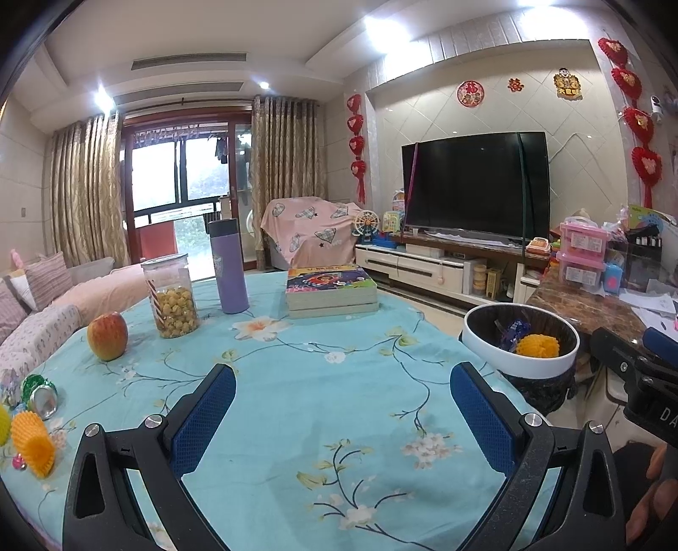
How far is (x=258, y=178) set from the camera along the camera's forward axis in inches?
101.23

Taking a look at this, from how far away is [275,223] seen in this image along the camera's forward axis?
8.388 feet

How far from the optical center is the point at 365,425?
225mm

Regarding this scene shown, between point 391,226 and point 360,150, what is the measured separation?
88.5cm

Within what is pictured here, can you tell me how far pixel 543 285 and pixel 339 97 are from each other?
2934 millimetres

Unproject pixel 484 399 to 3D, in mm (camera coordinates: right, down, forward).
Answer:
(49, 38, 77)

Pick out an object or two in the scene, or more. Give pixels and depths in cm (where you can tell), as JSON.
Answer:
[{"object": "apple", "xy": [107, 336]}, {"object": "crushed green can", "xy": [40, 394]}, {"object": "orange foam net", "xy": [32, 443]}, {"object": "blue floral tablecloth", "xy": [322, 382], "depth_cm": 29.4}, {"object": "purple flask", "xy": [229, 267], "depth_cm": 47.7}]

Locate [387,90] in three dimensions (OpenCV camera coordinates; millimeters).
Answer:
(421, -1887, 1920)

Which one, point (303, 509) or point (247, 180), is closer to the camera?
point (303, 509)

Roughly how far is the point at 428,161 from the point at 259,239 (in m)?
1.922

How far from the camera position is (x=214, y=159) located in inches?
124.91

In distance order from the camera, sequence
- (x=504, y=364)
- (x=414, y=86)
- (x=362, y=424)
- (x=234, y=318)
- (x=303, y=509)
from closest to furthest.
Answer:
(x=303, y=509), (x=362, y=424), (x=504, y=364), (x=234, y=318), (x=414, y=86)

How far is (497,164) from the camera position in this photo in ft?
4.167

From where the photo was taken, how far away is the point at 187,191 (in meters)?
3.178

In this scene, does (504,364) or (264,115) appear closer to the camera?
(504,364)

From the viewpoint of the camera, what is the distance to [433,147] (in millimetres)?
1614

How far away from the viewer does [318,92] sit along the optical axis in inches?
93.54

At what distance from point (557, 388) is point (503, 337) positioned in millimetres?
154
